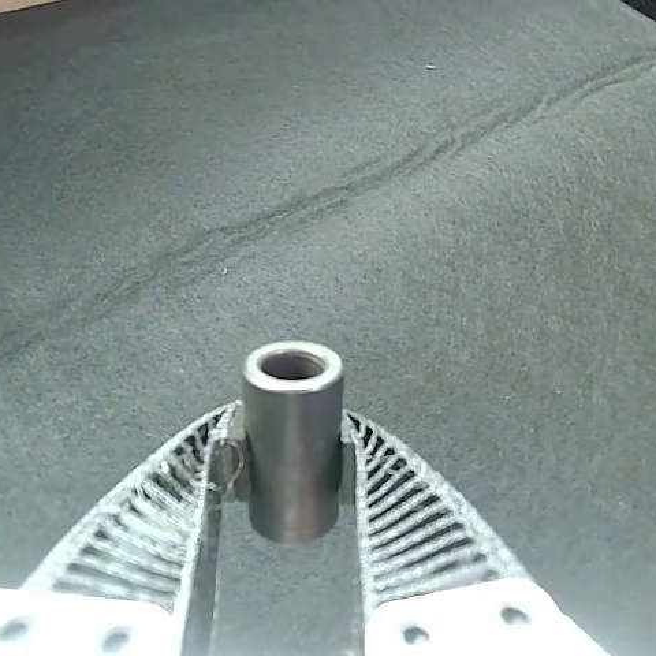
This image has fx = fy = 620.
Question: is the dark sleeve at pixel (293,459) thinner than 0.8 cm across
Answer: No

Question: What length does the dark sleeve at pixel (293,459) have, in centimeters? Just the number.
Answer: 4.1

